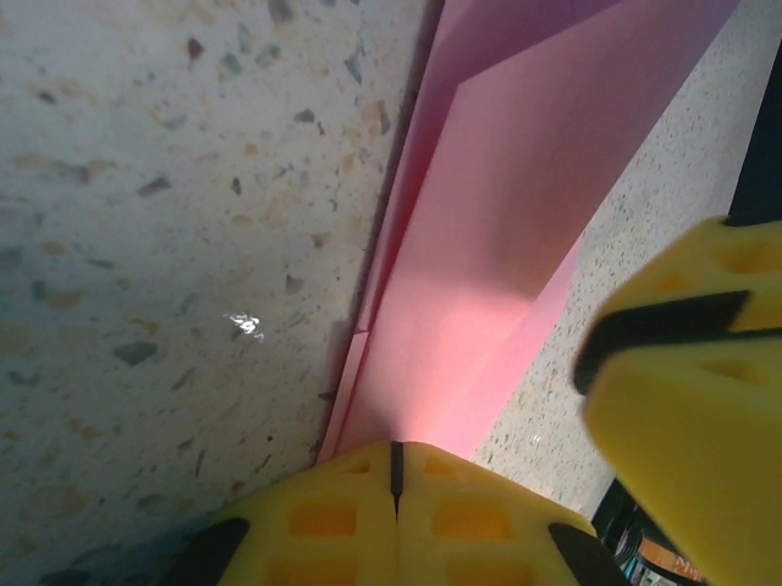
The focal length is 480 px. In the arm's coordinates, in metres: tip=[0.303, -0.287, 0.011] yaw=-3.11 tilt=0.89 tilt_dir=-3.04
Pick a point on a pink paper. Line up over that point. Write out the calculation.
Pink paper: pixel (506, 171)
Spot straight below the gripper: (382, 457)
Error right in the picture ≈ 0.035 m
Error up in the picture ≈ 0.052 m
Picture right, in the arm's axes = (cos(yaw), sin(yaw)) = (cos(-3.11), sin(-3.11)) = (-1.000, -0.032)
Picture up, in the arm's axes = (-sin(yaw), cos(yaw)) = (0.032, -1.000)
Move = error right × picture right + error up × picture up = 0.035 × (-1.000, -0.032) + 0.052 × (0.032, -1.000) = (-0.033, -0.053) m
Target = tip + move = (0.303, -0.287) + (-0.033, -0.053) = (0.270, -0.340) m
Length of the move = √((-0.033)² + (-0.053)²) = 0.062 m
Lined up already (within 0.02 m)? 0.062 ≥ 0.02, so no
